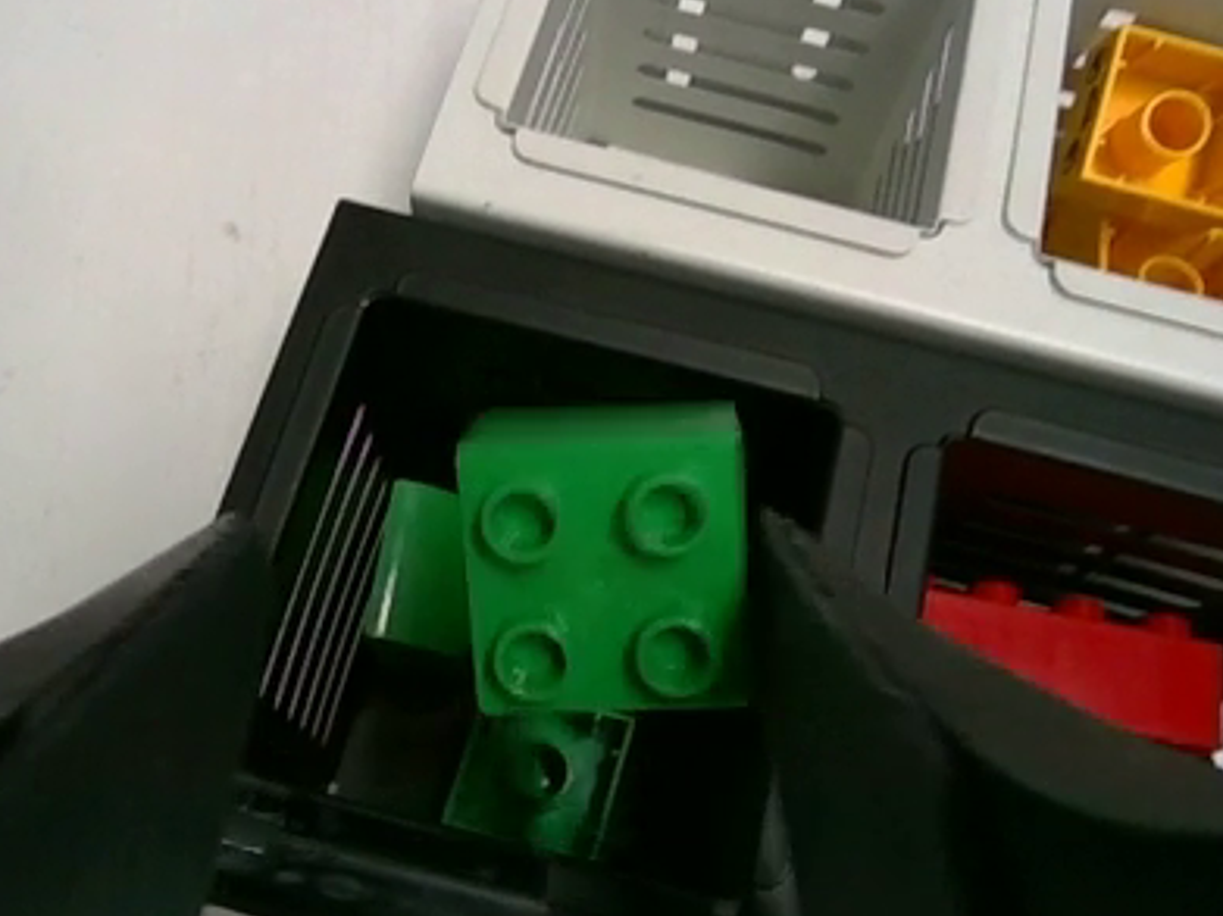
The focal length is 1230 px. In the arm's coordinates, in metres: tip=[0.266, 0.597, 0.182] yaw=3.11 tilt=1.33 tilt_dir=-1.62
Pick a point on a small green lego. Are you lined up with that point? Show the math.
Small green lego: pixel (417, 604)
Where the gripper would land if lowered vertically: (508, 548)
Gap right in the image ≈ -0.017 m
Gap up in the image ≈ 0.018 m (as if seen from straight overhead; perspective puts the point's pixel below the landing spot)
Image right, in the arm's axes = (cos(yaw), sin(yaw)) = (cos(3.11), sin(3.11)) = (-1.000, 0.032)
Image up, in the arm's axes = (-sin(yaw), cos(yaw)) = (-0.032, -1.000)
Move = gap right · image right + gap up · image up = -0.017 · (-1.000, 0.032) + 0.018 · (-0.032, -1.000) = (0.016, -0.019) m
Goal = tip + move = (0.266, 0.597) + (0.016, -0.019) = (0.282, 0.578) m
Length of the move = √(0.016² + (-0.019)²) = 0.025 m
Lined up (within 0.02 m)? 0.025 ≥ 0.02, so no
